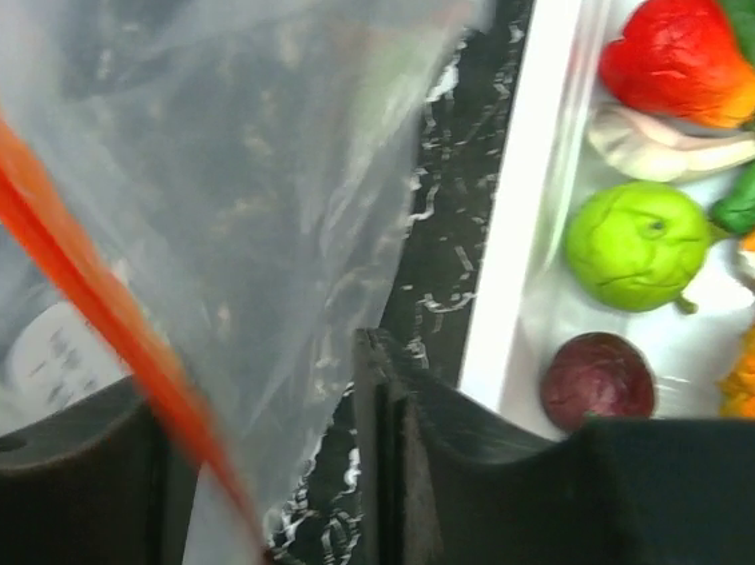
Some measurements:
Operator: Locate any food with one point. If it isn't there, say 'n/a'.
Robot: (636, 242)
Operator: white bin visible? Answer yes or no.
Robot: Yes
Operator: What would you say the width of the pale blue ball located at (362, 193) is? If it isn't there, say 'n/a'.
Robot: n/a
